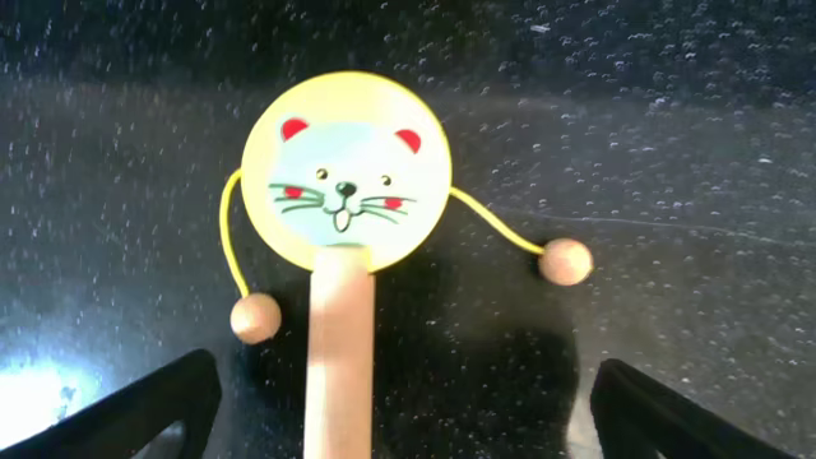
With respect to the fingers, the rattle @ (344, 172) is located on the left.
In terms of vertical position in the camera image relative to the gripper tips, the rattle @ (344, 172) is further up.
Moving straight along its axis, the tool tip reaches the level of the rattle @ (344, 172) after 15 mm.
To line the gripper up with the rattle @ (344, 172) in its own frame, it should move 14 mm left and 42 mm up.
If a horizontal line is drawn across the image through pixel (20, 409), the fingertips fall above it.
